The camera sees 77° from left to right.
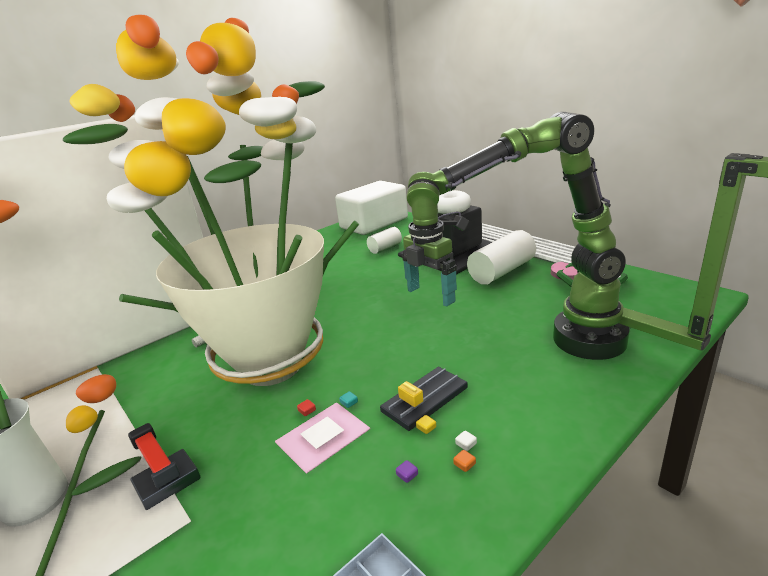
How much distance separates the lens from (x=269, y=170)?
255.3cm

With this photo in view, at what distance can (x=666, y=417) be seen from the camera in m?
1.921

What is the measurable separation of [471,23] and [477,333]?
1.839 metres

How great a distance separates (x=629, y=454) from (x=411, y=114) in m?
2.167

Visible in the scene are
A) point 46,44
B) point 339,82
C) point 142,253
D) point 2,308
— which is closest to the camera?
point 2,308

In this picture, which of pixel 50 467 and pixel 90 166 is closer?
pixel 50 467

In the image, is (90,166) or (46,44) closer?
(90,166)

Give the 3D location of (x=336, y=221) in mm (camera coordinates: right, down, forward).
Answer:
(-291, -408, 2940)

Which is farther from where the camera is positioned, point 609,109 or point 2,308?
point 609,109

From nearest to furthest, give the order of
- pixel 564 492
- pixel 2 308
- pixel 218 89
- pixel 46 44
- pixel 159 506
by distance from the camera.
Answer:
pixel 564 492, pixel 159 506, pixel 218 89, pixel 2 308, pixel 46 44

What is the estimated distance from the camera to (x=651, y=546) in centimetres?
146.3

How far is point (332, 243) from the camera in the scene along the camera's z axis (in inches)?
77.52

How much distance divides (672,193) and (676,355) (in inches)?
46.06

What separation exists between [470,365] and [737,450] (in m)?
1.296

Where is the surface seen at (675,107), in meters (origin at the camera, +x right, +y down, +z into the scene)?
(1.136, -0.703, 1.868)

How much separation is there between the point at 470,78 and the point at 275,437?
2.182m

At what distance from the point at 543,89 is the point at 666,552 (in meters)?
1.903

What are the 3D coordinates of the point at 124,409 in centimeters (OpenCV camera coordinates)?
(-61.6, 28.8, 113.8)

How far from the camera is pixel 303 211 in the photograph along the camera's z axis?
2.764 m

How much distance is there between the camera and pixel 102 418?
1109 mm

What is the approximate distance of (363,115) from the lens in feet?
9.359

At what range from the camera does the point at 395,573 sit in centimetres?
71.4

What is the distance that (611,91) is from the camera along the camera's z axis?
2.022 m
